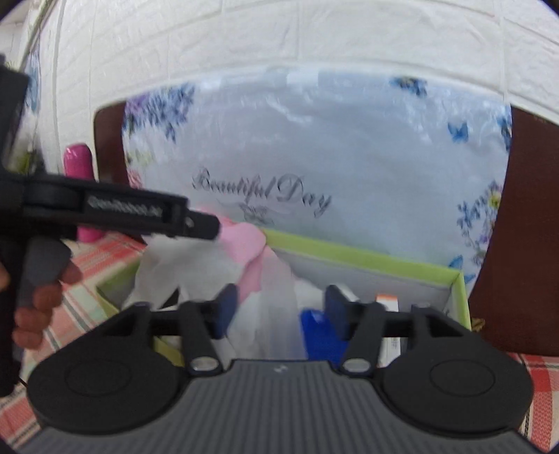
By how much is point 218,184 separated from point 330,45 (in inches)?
7.54

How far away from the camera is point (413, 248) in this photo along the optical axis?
0.697 ft

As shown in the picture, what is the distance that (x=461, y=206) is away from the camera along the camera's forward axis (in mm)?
179

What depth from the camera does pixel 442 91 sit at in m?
0.156

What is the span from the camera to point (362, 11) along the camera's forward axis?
170 millimetres

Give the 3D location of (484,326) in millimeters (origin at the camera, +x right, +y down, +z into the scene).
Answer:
(218, 107, 198)

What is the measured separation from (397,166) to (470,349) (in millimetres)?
171

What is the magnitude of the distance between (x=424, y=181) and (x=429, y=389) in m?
0.184

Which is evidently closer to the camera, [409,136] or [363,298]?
[409,136]

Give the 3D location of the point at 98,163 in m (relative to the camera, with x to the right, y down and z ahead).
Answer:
(-0.378, -0.130, 0.435)

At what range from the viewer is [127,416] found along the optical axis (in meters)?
0.034

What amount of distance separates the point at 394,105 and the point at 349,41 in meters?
0.080

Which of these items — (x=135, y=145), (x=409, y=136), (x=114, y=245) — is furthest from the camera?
(x=114, y=245)

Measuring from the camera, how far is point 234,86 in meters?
0.234

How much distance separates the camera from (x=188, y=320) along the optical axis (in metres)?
0.078

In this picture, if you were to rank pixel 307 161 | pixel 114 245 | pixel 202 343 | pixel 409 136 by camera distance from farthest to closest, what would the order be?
pixel 114 245 > pixel 307 161 > pixel 409 136 > pixel 202 343

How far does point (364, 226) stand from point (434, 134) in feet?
0.336

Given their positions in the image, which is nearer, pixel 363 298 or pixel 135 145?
pixel 363 298

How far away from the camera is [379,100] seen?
0.182 meters

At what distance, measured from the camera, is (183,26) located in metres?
0.253

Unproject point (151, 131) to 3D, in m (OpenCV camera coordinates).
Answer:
(-0.175, -0.129, 0.308)

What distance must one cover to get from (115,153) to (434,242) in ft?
1.588

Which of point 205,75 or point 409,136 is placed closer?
point 409,136
